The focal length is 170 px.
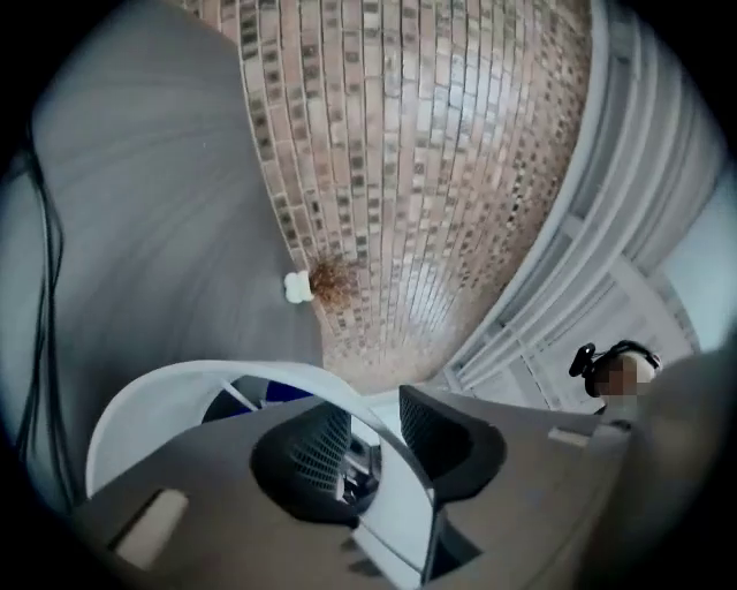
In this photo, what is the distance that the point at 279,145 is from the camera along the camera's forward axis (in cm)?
38.6
